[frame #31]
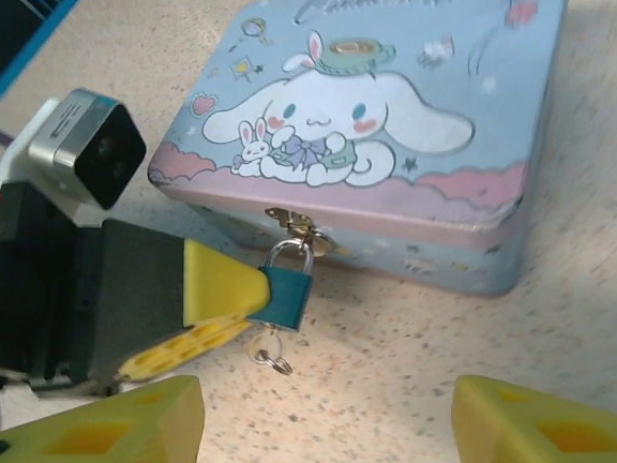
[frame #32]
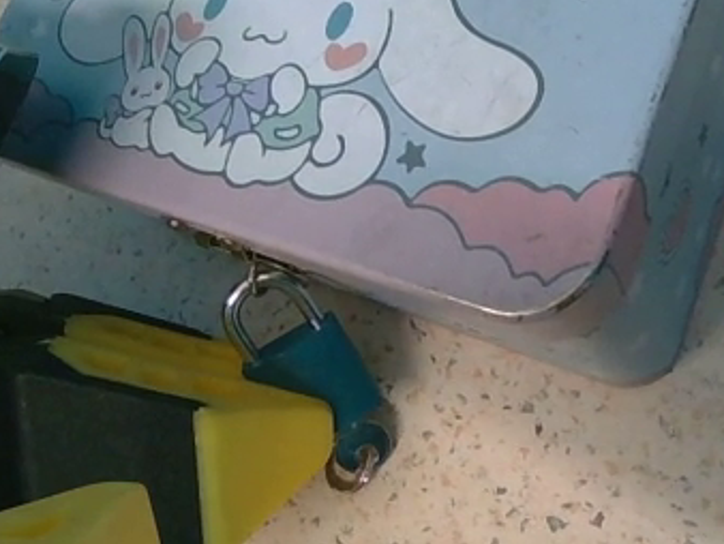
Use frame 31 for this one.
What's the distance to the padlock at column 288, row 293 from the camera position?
17.8 cm
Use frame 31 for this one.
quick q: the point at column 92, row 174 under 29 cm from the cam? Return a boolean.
true
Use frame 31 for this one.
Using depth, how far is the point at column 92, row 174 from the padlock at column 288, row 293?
10.2 cm
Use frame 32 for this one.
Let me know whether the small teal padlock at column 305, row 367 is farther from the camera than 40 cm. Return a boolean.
false
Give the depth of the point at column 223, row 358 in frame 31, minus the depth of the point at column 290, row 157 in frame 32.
7.7 cm
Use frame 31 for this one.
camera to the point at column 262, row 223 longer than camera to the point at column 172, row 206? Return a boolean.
false
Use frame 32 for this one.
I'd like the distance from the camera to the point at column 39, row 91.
20.2 cm
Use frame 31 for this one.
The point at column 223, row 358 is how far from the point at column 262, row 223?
8.7 cm
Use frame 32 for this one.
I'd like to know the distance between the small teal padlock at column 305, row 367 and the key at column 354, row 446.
2.4 cm
